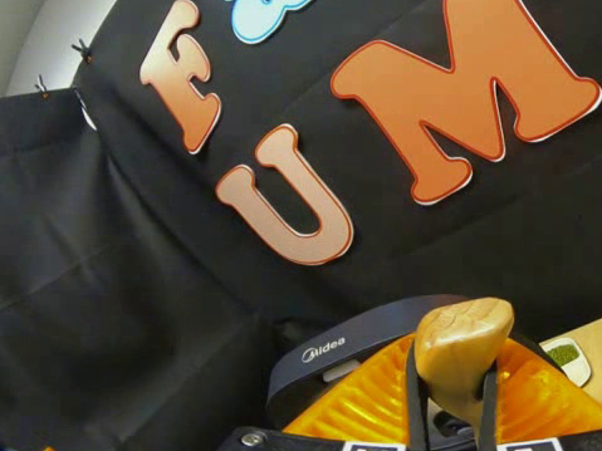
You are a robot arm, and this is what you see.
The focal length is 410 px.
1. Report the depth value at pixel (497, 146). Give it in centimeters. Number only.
55.5
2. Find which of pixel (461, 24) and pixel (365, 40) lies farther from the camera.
pixel (365, 40)
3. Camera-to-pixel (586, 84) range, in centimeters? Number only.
43.7
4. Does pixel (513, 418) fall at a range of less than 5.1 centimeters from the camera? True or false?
false
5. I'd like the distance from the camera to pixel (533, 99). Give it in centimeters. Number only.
49.1
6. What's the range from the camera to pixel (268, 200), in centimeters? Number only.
86.9
